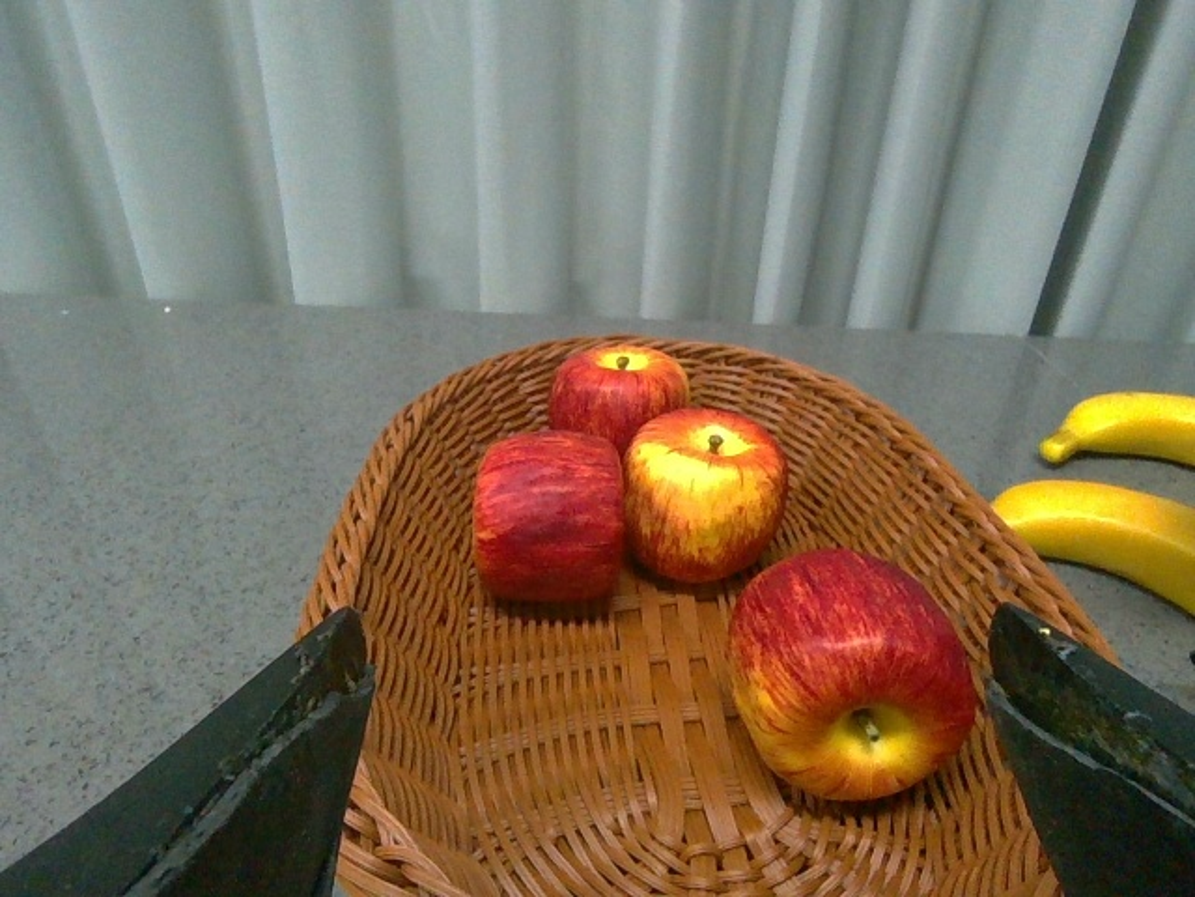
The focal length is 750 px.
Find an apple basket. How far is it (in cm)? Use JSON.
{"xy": [557, 748], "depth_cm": 24.7}
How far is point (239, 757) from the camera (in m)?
0.07
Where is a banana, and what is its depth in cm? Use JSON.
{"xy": [1130, 533], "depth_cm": 34.5}
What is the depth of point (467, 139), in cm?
59.0
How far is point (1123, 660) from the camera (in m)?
0.31
